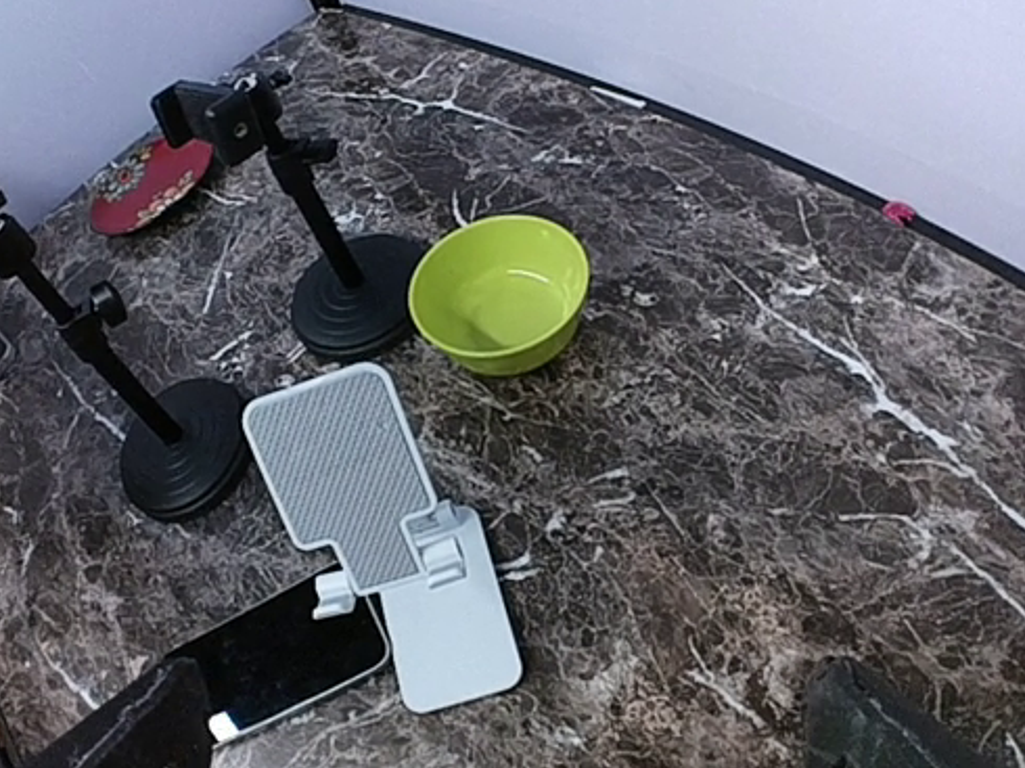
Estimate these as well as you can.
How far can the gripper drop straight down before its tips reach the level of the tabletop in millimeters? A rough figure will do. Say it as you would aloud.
Two hundred seventy-one millimetres
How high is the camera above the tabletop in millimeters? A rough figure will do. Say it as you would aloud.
Three hundred seventy-five millimetres
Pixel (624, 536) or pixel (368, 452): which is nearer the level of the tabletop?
Pixel (624, 536)
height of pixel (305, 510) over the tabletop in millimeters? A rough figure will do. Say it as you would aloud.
One hundred twenty-seven millimetres
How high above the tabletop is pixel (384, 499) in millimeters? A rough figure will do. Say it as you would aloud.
One hundred twenty-two millimetres
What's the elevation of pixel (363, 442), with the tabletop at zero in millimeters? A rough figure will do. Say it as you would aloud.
One hundred forty-two millimetres
